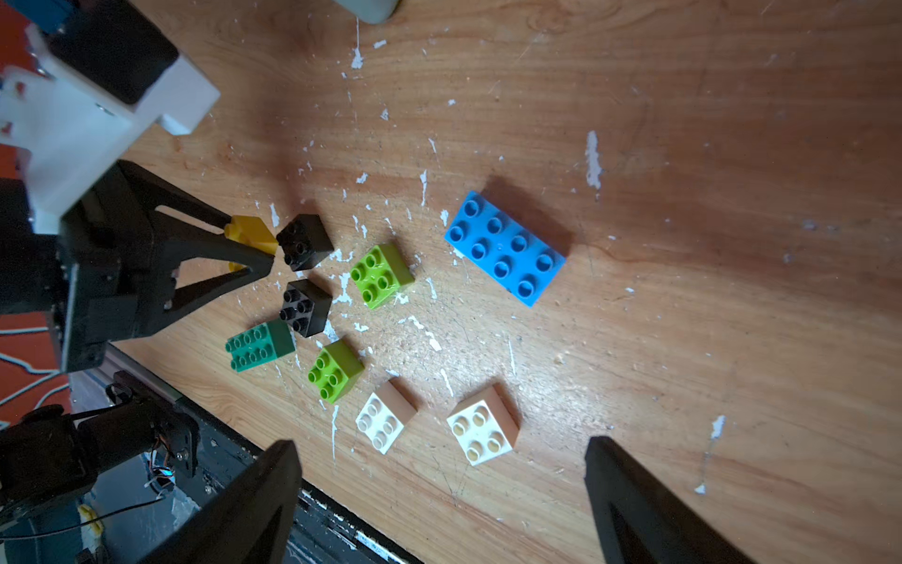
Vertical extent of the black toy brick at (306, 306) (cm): 2.3
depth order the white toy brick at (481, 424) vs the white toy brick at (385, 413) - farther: white toy brick at (385, 413)
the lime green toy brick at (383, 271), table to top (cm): 2.4
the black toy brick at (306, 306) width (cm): 3.6
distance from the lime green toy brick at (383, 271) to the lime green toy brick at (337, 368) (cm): 8.7
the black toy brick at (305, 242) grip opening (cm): 3.6
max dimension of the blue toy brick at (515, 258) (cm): 6.3
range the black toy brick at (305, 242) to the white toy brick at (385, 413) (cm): 13.4
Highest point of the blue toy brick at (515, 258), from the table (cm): 2.4
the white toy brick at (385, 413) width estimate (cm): 3.1
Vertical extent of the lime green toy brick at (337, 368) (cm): 2.4
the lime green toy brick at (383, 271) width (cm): 3.6
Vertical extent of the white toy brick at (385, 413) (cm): 2.3
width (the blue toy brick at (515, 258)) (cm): 3.0
